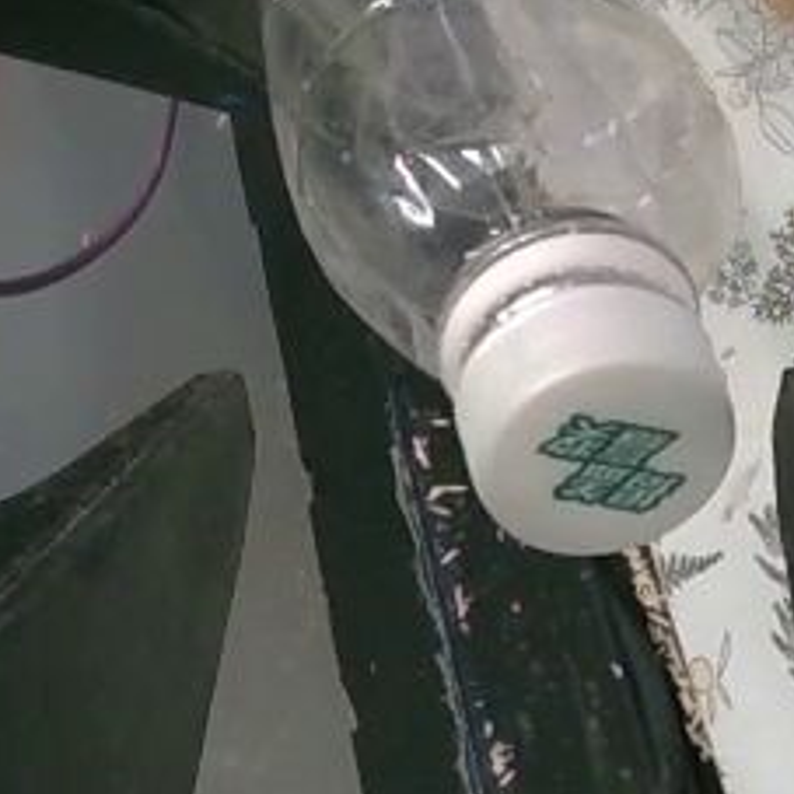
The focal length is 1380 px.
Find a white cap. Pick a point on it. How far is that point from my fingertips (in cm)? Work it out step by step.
Where the fingertips would meet: pixel (513, 399), depth ≈ 14.9 cm
White cap: pixel (582, 372), depth ≈ 14.1 cm
Forward = object depth - fingertip depth = 14.1 - 14.9 = -0.8 cm
Right of the fingertips ≈ 0.7 cm
Down from the fingertips ≈ -0.4 cm
Total distance = √(forward² + right² + down²) = √((-0.8)² + 0.7² + (-0.4)²) = 1.1 cm
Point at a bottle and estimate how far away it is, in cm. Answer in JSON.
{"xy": [505, 145], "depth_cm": 17.1}
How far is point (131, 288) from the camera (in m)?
0.626
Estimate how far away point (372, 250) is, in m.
0.182
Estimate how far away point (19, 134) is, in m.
0.772
